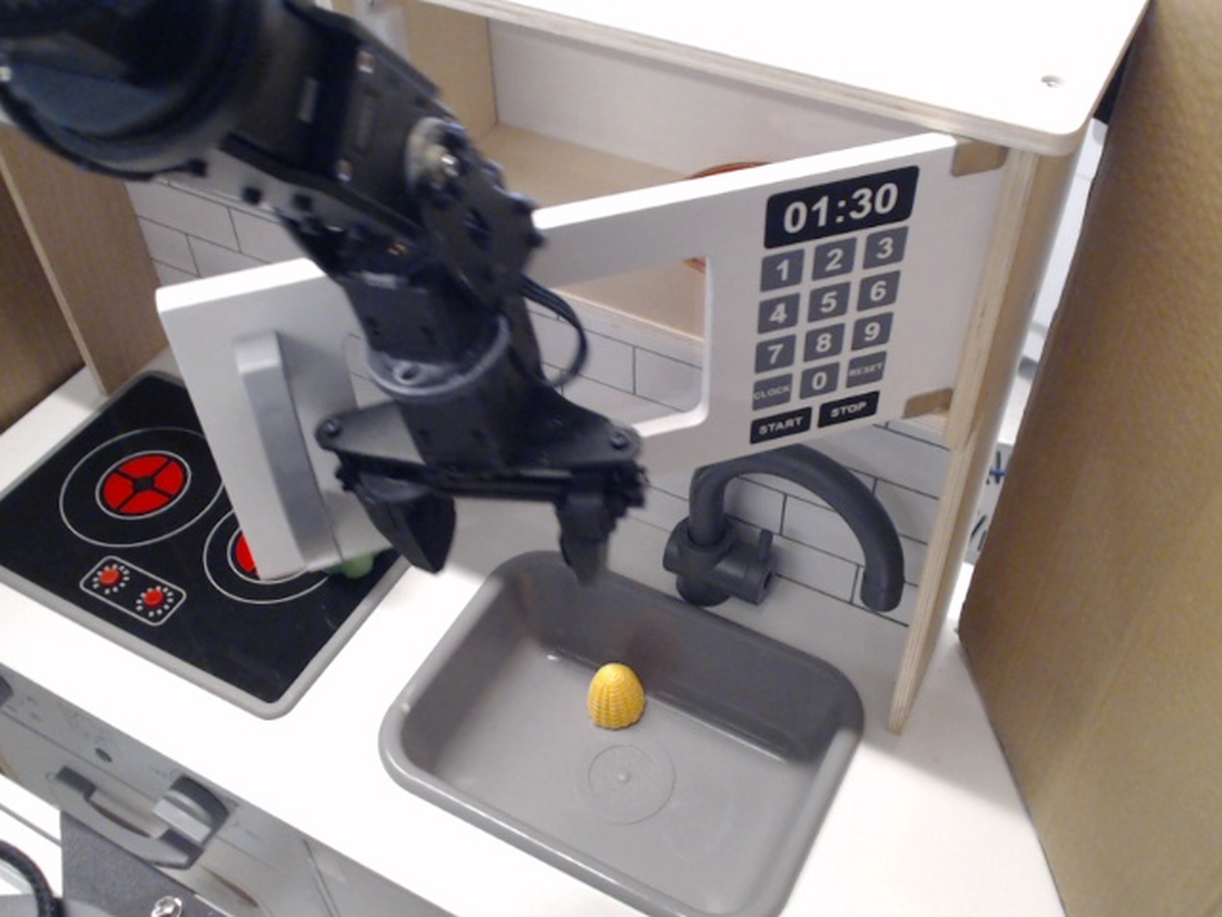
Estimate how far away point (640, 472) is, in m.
0.358
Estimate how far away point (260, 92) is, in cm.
21.2
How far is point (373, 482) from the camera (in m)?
0.365
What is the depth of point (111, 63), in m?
0.175
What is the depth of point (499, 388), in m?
0.329
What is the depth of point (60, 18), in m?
0.164
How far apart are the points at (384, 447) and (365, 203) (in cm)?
12.4
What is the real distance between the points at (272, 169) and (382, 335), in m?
0.086
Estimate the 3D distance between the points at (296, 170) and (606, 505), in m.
0.158
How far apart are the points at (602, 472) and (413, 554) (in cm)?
8.1
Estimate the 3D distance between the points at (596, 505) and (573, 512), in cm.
0.8
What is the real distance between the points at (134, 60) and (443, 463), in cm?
18.0
